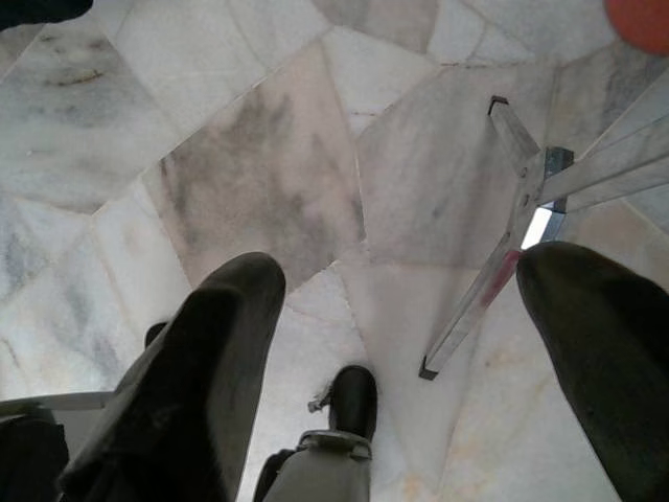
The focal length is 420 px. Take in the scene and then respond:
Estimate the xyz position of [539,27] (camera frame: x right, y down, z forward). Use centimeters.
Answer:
(31.3, -33.2, 64.4)

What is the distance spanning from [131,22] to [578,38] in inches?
28.52

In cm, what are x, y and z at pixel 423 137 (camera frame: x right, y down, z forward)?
(13.8, -16.7, 65.5)

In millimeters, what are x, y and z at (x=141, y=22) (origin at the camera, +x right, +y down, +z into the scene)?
(-329, -383, 725)

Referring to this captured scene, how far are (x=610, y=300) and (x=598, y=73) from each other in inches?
28.09

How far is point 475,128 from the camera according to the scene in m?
0.646

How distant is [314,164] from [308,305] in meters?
0.221

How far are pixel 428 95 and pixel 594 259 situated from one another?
0.626 meters

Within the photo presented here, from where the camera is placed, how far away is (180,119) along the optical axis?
70.6 centimetres

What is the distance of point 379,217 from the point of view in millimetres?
656

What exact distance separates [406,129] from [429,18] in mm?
179

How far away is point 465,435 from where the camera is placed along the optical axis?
62.6cm

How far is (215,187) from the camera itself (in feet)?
2.266

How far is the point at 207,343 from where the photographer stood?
0.063 metres

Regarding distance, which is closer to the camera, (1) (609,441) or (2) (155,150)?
(1) (609,441)

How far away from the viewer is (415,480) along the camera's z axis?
63.1 centimetres

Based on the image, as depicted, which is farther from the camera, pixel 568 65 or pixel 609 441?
pixel 568 65

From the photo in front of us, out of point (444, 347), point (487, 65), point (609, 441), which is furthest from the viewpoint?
point (487, 65)

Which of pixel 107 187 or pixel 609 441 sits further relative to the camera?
pixel 107 187

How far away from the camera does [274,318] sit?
0.100m

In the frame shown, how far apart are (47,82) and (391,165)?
619mm

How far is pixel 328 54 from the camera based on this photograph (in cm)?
68.0

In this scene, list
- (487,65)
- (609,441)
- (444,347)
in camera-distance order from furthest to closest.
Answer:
1. (487,65)
2. (444,347)
3. (609,441)
